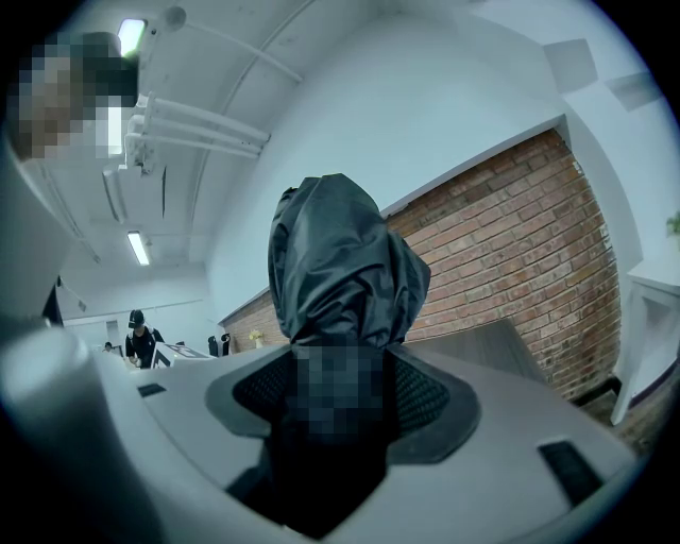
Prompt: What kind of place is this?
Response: indoor room with a brick wall

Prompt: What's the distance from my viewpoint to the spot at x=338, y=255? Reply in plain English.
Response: Relative to the camera, the spot at x=338, y=255 sits at a depth of 94 millimetres.

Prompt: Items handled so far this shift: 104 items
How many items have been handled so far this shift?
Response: 104 items

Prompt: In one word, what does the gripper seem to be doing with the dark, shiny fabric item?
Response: holding

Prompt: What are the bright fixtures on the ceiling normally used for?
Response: lighting the room

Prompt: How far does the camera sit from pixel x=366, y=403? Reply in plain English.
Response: The range from the camera to pixel x=366, y=403 is 72 millimetres.

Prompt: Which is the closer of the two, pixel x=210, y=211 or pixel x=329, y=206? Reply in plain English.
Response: Pixel x=210, y=211 and pixel x=329, y=206 differ in depth, and the closer of them is pixel x=329, y=206.

